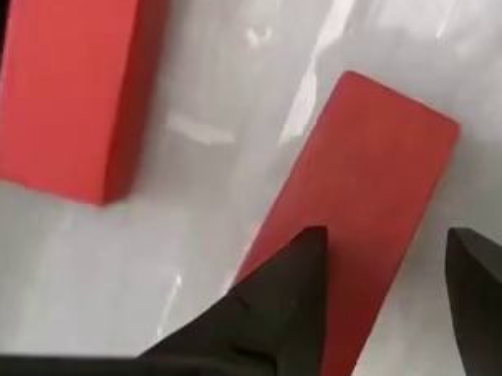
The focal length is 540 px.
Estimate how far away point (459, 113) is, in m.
0.119
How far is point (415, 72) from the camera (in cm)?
11.8
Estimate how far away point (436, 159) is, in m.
0.101
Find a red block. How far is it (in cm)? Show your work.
Position in the image: (373, 159)
Edges: (273, 203), (400, 264)
Size in pixels = √((400 − 273)² + (264 − 203)²) = 141 px
Physical size ≈ 2.7 cm
Distance = focal length × physical size / size in pixels = 540 × 2.7 / 141 = 10.3 cm
